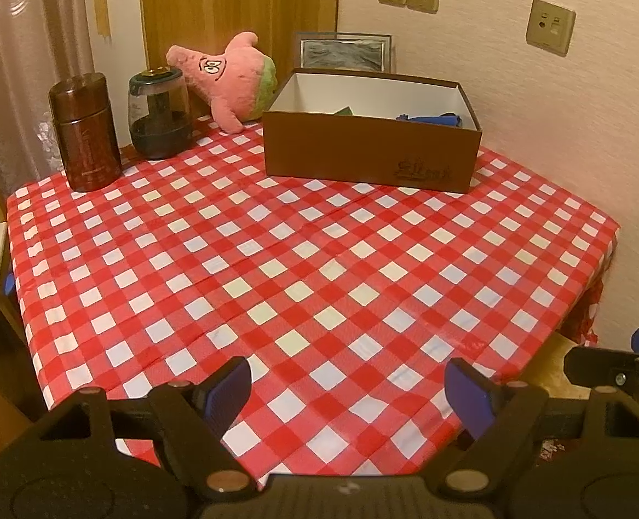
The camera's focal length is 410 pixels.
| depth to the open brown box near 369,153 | 61.8 cm |
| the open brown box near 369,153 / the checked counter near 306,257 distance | 20.6 cm |
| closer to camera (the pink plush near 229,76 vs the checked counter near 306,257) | the checked counter |
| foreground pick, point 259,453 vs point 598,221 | point 259,453 |
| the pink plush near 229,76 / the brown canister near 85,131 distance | 30.0 cm |
